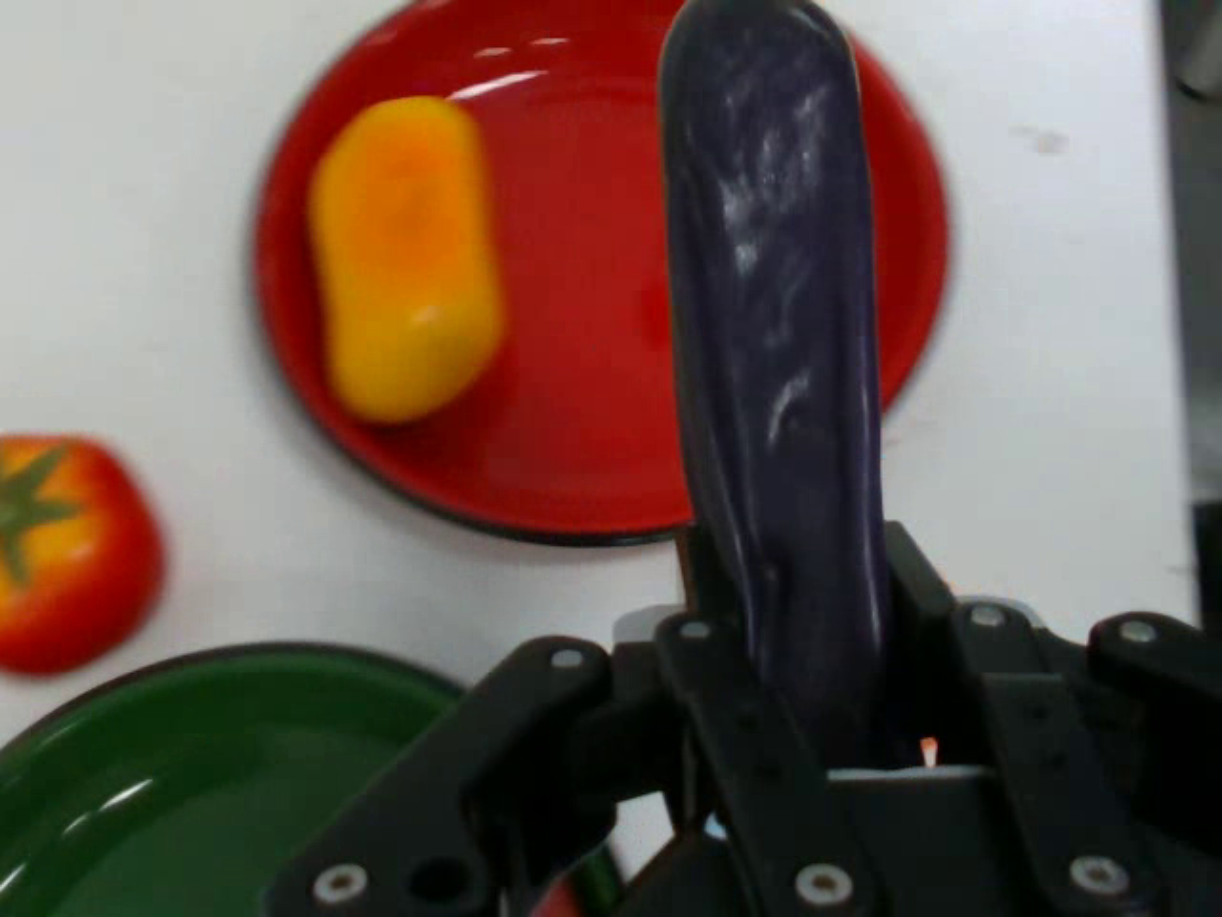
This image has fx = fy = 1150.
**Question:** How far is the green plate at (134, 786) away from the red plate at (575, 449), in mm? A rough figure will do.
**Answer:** 173

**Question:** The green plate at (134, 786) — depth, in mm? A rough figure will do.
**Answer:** 348

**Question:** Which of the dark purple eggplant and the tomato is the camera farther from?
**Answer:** tomato

